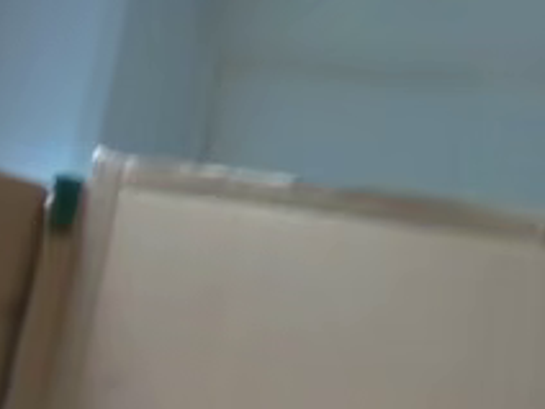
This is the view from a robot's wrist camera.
Q: Please tell me the depth of the surface at column 299, row 57 as seen from the camera. (in m) Roughly is fine.
A: The range from the camera to the surface at column 299, row 57 is 2.5m.
Q: Do you think the surface at column 404, row 3 or the surface at column 201, row 369 is closer to the camera?
A: In the depth comparison of the surface at column 404, row 3 and the surface at column 201, row 369, the closer one is the surface at column 201, row 369.
Q: Give me the range from the camera to the surface at column 258, row 21. (in m) Roughly is fine.
A: The surface at column 258, row 21 appears at a camera distance of 2.6m.
Q: how far away is the surface at column 201, row 369 from the surface at column 258, row 21
(in m) Roughly is fine.
A: The Euclidean distance from the surface at column 258, row 21 to the surface at column 201, row 369 measures 1.8m.
Q: Determine whether the surface at column 8, row 291 or the surface at column 412, row 153 is closer to the camera.
A: Looking at the surface at column 8, row 291 and the surface at column 412, row 153, the camera sits closer to the surface at column 8, row 291.
Q: What depth would a depth sensor at the camera report for the surface at column 523, row 150, in m? Roughly is fine.
A: Along the camera's viewing axis, the surface at column 523, row 150 is 2.1m out.
